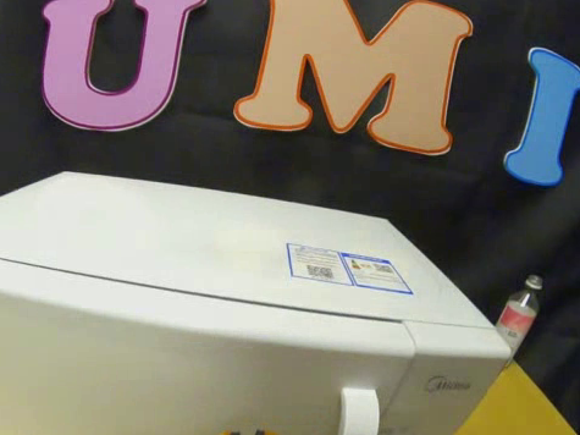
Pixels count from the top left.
What depth would a depth sensor at the camera report for the white microwave at <192, 357> (cm)? The white microwave at <192, 357> sits about 17.1 centimetres away.
Which of the point at <326, 385> and the point at <193, 110> is the camera farther from? That would be the point at <193, 110>.
closer to camera: the point at <432, 78> or the point at <390, 362>? The point at <390, 362> is in front.
Please tell me the depth of the point at <110, 318> as seen from the camera. Use cm. Around 16.1 centimetres.
Checking: how far is the point at <178, 207> from my camera right now (cm)? The depth is 33.1 centimetres.
Quick one: depth of the point at <119, 59> (cm)? Close to 55.3 centimetres.
